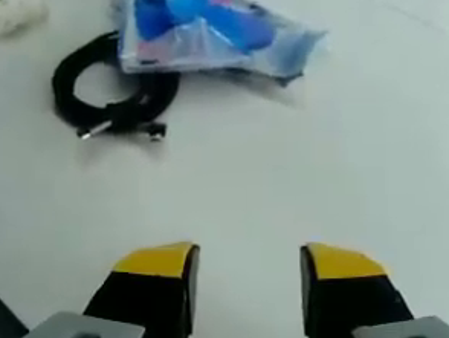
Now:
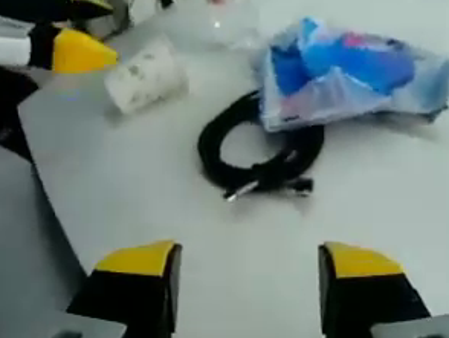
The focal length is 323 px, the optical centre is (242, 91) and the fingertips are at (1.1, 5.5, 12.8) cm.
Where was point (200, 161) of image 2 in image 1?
[53, 95]
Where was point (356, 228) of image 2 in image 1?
[208, 180]
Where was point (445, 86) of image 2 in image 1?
[302, 55]
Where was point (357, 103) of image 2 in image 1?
[216, 57]
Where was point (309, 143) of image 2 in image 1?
[163, 89]
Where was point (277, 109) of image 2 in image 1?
[135, 51]
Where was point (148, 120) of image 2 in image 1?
[5, 48]
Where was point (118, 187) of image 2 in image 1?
out of view
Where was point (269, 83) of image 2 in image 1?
[129, 25]
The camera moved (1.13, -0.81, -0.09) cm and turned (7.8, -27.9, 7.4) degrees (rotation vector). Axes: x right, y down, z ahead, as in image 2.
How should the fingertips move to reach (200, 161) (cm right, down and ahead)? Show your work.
Match in image 1: (53, 95)
Lens distortion: too large to triangulate
Depth by eye ≈ 26.4 cm
Right of the camera = (x - centre x) · depth / focal length = (200 - 242) · 26.4 / 323 = -3.4 cm
Down from the camera = (y - centre y) · depth / focal length = (161 - 91) · 26.4 / 323 = 5.7 cm
Offset = (right, down, depth) - fingertips = (-3.4, 5.7, 26.4) - (1.1, 5.5, 12.8) = (-4.5, 0.2, 13.6) cm
Would the fingertips close on that exact spot? no
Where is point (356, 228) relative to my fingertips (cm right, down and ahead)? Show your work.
Match in image 1: (208, 180)
Lens distortion: too large to triangulate
Depth by eye ≈ 18.4 cm
Right of the camera ≈ 7.3 cm
Down from the camera ≈ 8.7 cm
Offset = (right, down, depth) - fingertips = (7.3, 8.7, 18.4) - (1.1, 5.5, 12.8) = (6.2, 3.2, 5.6) cm
Would the fingertips close on that exact spot? no
